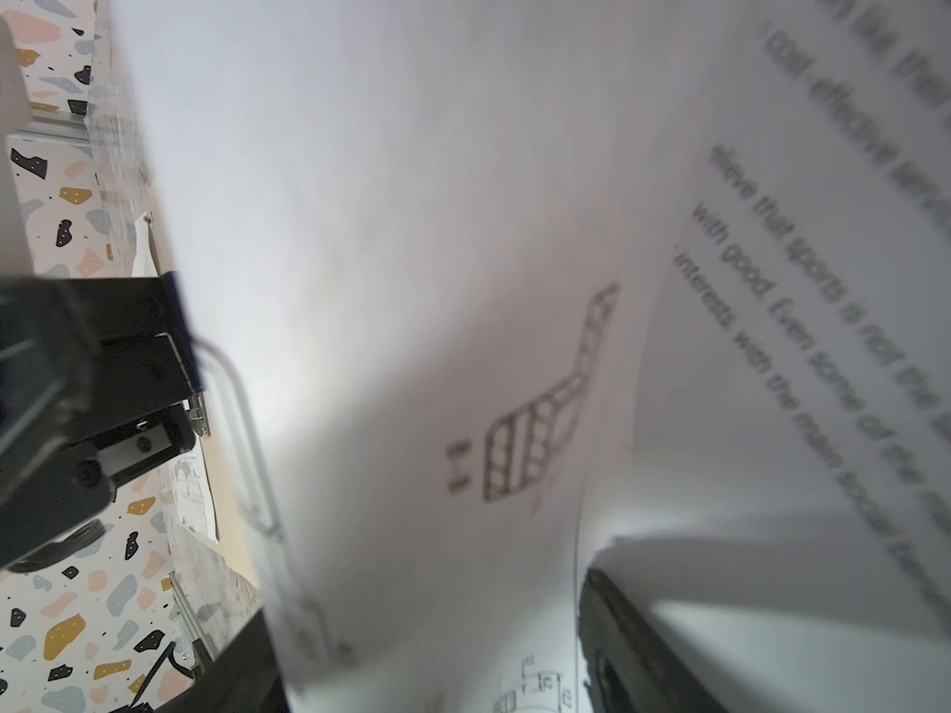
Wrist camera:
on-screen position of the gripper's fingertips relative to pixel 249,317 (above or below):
below
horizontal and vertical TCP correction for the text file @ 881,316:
6 centimetres to the right, 7 centimetres up
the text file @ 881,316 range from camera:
5 centimetres
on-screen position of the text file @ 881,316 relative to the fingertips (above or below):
above
